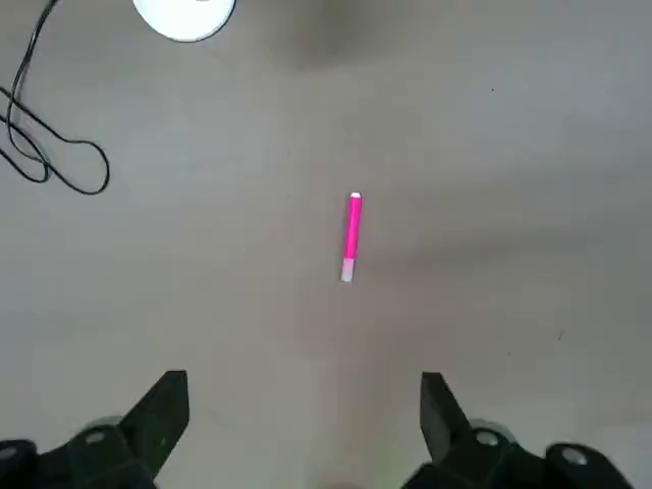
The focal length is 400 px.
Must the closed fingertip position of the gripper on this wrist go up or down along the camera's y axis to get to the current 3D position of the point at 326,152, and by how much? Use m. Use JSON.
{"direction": "up", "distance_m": 0.190}

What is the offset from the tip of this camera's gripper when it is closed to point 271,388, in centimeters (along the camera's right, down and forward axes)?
(-8.3, 17.3, 48.2)

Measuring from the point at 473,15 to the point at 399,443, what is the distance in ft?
2.166

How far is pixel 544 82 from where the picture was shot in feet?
1.799

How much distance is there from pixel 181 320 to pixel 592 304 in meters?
0.642

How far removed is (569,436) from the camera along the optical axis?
0.661 m

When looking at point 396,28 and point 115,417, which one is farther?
point 115,417

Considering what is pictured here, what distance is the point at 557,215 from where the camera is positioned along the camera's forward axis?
586 mm

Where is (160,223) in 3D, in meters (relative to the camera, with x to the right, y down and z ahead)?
(-0.247, -0.039, 0.583)

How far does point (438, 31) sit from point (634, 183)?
0.365m

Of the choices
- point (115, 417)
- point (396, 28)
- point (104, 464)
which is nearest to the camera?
point (104, 464)

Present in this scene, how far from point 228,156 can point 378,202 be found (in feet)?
0.740

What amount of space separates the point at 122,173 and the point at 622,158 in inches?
28.61

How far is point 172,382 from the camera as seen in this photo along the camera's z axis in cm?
13.0

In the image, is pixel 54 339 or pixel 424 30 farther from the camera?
pixel 54 339

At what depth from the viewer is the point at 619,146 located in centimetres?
56.7

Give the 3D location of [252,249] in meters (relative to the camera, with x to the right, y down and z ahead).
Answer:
(-0.113, -0.002, 0.591)

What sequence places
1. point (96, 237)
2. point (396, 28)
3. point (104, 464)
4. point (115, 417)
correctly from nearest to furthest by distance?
1. point (104, 464)
2. point (396, 28)
3. point (96, 237)
4. point (115, 417)

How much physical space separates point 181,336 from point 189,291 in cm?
7.6

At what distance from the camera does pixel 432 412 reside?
0.120m

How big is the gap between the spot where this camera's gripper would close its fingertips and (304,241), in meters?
0.439

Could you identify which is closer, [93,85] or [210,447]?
[93,85]

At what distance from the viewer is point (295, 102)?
0.551 m

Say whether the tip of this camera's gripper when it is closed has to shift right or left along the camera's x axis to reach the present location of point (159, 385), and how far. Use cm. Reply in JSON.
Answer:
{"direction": "left", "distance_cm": 4.5}

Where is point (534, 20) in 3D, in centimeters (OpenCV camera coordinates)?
(28.1, -31.2, 53.2)

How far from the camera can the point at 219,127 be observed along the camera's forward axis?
0.557 meters

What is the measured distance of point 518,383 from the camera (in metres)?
0.640
